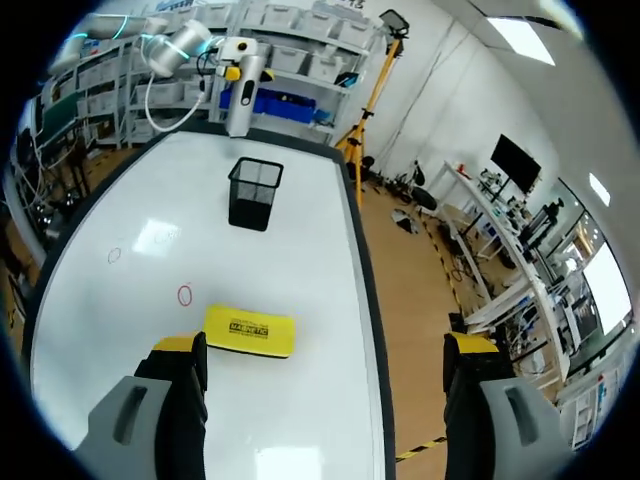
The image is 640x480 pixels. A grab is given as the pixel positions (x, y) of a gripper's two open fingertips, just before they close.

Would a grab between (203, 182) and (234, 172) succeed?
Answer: No

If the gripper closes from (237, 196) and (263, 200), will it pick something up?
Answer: No

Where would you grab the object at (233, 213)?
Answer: [[226, 185], [280, 193]]

